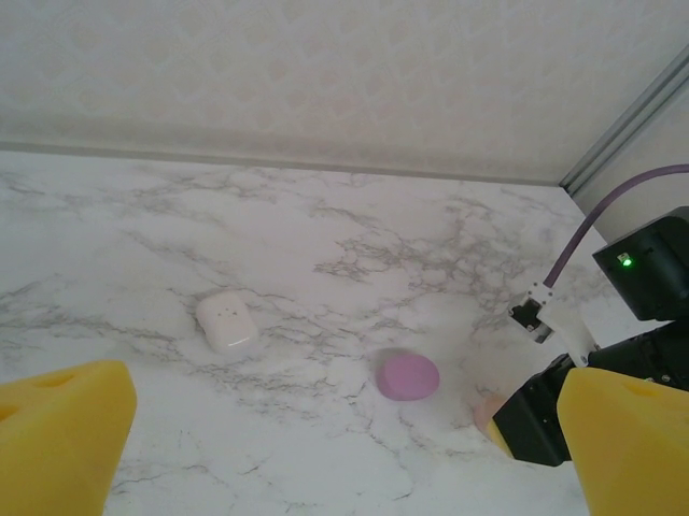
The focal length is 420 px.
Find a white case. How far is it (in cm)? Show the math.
Location: (226, 320)
Edges: (212, 294), (239, 348)
Size in the image = √((239 − 212)² + (348 − 294)²) = 60 px
Actual size ≈ 5.7 cm
Distance from the camera = focal length × actual size / size in the image = 420 × 5.7 / 60 = 39.9 cm
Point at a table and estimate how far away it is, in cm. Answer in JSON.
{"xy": [323, 215], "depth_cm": 53.6}
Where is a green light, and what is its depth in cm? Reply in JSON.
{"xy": [624, 258], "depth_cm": 29.0}
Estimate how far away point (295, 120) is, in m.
0.552
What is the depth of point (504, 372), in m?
0.475
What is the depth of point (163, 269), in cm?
41.2
